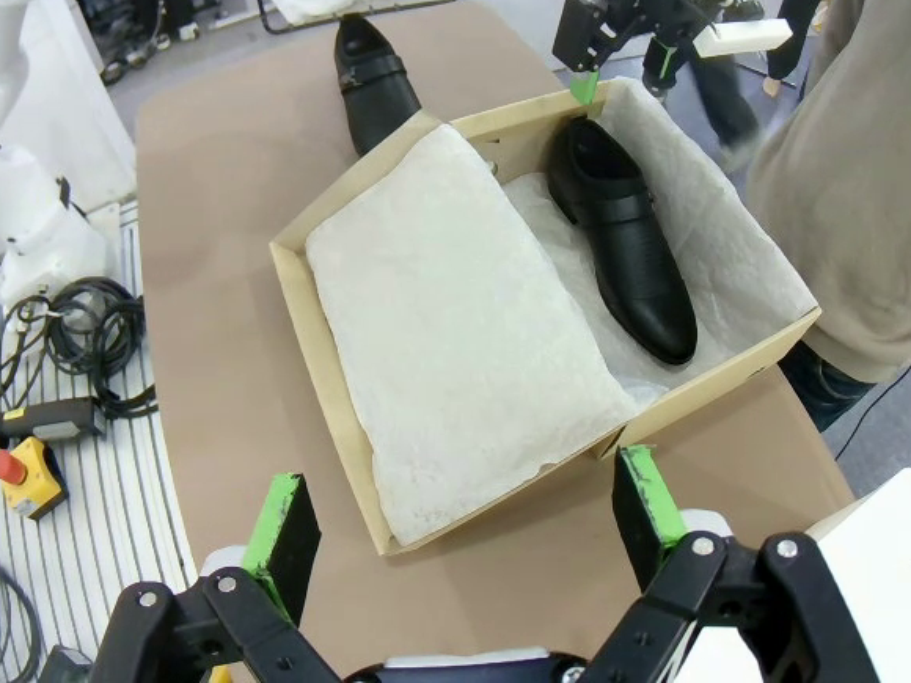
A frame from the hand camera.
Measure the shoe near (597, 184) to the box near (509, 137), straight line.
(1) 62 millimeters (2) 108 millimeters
2
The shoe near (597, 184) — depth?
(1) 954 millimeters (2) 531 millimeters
2
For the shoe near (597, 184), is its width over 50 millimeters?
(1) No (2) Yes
2
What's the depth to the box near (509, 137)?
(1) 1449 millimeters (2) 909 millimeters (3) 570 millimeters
3
